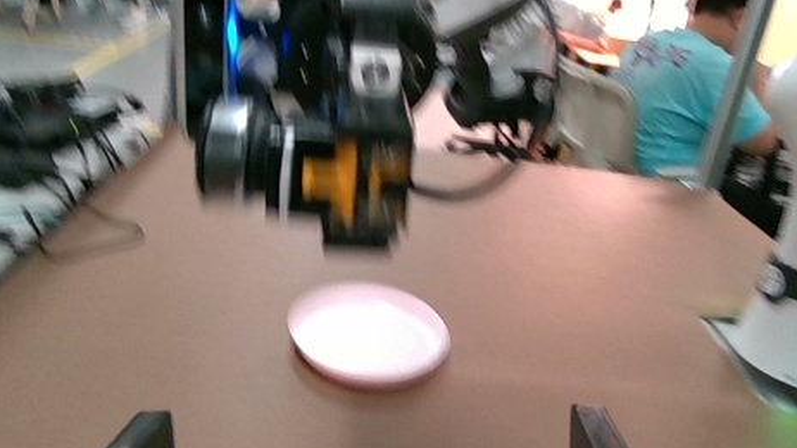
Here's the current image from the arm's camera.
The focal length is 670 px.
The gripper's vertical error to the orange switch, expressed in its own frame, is 4.1 cm up.
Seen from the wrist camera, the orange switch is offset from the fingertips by 4.3 cm left.
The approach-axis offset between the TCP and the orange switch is 18.7 cm.
